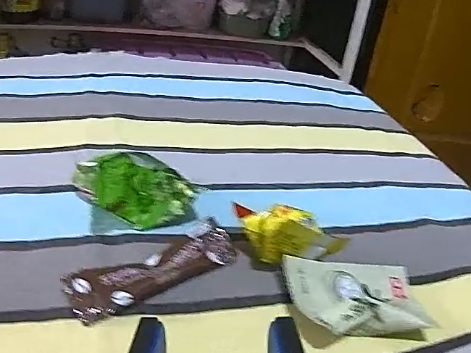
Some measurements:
Depth of the green wrapper at (135, 187) from the viewer? approx. 25.0 centimeters
Give an estimate of the overall length of the green wrapper at (135, 187). approx. 6.5 centimeters
